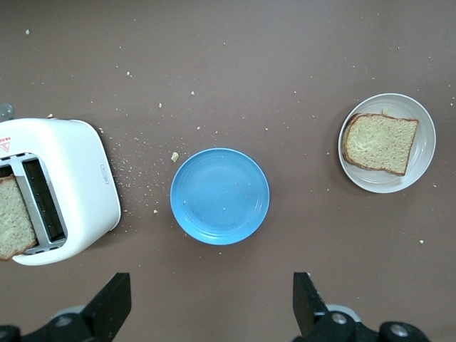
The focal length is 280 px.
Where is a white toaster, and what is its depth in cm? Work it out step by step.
Pixel: (55, 158)
Opposite edges: (49, 119), (70, 257)
Size in pixels = sqrt((70 - 49)**2 + (257 - 119)**2) = 140 px
Actual size ~ 21.3 cm
Depth = focal length * actual size / size in pixels = 280 * 21.3 / 140 = 42.6 cm
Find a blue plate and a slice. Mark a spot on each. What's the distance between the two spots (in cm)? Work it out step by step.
Blue plate: pixel (219, 187), depth ~ 56.5 cm
Slice: pixel (377, 142), depth ~ 54.7 cm
Offset across the image ~ 33.0 cm
Depth offset = 56.5 - 54.7 = 1.8 cm
Distance = sqrt(offset across the image**2 + depth offset**2) = sqrt(33.0**2 + 1.8**2) = 33.0 cm
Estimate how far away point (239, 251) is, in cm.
59.1
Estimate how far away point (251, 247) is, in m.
0.59
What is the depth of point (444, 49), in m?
0.54
